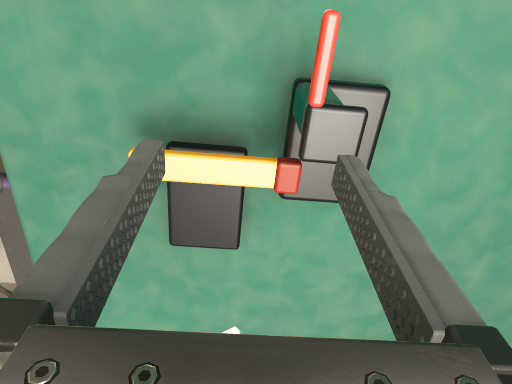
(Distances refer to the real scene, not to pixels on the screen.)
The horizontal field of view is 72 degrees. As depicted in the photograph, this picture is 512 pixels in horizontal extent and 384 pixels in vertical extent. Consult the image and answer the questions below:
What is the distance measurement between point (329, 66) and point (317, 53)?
0.037 ft

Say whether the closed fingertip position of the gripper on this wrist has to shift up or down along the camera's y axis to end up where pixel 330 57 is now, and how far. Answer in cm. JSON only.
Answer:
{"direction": "up", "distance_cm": 7.2}

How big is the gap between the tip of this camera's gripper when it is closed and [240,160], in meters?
0.16

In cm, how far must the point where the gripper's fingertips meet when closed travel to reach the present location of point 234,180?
16.8

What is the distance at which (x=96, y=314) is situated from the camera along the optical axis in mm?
92

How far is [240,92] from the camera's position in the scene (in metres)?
0.37

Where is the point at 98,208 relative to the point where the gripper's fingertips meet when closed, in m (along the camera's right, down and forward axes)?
(-0.046, 0.019, -0.060)

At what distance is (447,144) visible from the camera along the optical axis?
0.41m

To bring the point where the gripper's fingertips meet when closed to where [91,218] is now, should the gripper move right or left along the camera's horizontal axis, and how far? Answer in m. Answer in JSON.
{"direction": "left", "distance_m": 0.046}

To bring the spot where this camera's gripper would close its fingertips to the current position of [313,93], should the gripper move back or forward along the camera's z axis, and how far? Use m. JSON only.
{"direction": "forward", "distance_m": 0.067}

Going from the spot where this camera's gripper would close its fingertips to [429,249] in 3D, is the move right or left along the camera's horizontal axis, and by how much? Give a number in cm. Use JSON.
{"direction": "right", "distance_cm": 5.5}

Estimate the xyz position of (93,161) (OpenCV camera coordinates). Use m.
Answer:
(-0.191, -0.036, 0.410)

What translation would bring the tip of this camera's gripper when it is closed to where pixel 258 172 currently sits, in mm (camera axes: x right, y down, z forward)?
(5, -5, 163)

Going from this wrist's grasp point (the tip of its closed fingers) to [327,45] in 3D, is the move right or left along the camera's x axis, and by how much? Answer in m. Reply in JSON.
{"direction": "right", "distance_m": 0.047}

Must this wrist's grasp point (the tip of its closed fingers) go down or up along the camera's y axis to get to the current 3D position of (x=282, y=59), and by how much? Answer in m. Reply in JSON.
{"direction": "up", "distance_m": 0.121}

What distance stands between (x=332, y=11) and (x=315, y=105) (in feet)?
0.19

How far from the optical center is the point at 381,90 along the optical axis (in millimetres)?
350

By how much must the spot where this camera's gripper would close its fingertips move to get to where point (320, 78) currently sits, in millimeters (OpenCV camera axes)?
(45, -61, 61)

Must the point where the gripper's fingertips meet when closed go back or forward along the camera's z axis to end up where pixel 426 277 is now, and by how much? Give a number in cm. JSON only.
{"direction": "back", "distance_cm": 7.4}
